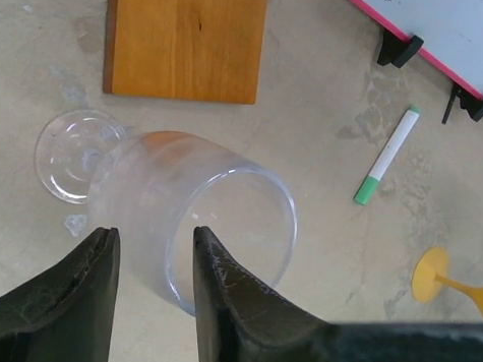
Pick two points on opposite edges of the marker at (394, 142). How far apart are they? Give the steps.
Physical size ≈ 12.2 cm
Endpoints: (358, 203), (416, 108)
Apparent size = √((416 − 358)² + (203 − 108)²) = 111 px
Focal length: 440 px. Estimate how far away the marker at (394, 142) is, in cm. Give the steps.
Distance = focal length × physical size ÷ apparent size = 440 × 12.2 ÷ 111 = 48.4 cm
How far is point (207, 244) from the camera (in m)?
0.120
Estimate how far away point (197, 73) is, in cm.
31.5
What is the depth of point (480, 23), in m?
0.391
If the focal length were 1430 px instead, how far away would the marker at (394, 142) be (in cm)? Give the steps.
Distance = focal length × physical size ÷ apparent size = 1430 × 12.2 ÷ 111 = 157.2 cm
